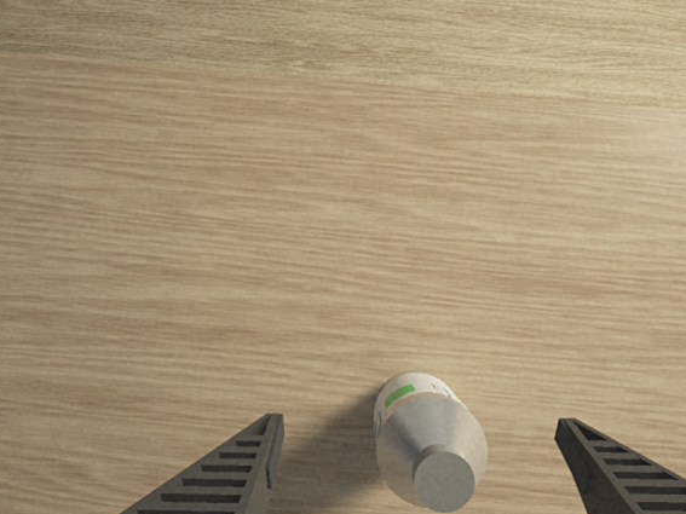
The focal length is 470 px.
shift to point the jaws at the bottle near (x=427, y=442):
Right: 1.9 centimetres / down: 9.4 centimetres.
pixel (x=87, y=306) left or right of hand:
Left.
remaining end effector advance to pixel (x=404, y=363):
22.0 centimetres.
